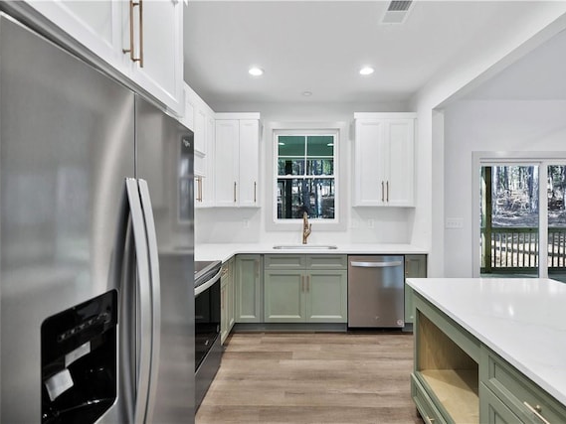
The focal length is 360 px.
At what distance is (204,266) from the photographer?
2692 mm

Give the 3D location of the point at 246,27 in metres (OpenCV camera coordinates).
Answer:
(-0.26, -1.32, 2.59)

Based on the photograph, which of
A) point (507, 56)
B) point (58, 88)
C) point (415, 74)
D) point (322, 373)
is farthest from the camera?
point (415, 74)

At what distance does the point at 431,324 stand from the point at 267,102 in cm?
324

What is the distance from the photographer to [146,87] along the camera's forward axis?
1231 mm

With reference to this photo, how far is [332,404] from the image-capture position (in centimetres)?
240

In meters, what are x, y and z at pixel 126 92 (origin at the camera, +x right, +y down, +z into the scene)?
(-0.43, -0.33, 1.02)

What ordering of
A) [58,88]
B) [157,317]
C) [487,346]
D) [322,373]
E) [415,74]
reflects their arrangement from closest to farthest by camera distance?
1. [58,88]
2. [157,317]
3. [487,346]
4. [322,373]
5. [415,74]

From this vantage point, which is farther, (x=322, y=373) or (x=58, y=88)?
(x=322, y=373)

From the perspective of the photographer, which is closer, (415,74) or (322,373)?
(322,373)

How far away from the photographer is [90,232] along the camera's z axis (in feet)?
2.78

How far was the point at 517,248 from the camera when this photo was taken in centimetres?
419

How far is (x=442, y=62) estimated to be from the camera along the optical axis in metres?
3.15

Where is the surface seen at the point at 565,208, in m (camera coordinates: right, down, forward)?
(3.36, -0.05, 4.16)

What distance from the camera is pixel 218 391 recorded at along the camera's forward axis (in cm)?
260

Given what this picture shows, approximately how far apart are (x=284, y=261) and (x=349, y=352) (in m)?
1.10

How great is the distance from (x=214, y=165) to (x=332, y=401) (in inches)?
105

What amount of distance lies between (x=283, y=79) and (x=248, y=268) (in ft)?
6.50

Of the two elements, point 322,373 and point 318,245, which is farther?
point 318,245

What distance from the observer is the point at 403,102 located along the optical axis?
4.37 metres

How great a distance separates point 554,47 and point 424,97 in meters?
1.16

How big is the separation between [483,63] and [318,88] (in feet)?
5.63

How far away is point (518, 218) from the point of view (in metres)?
4.20
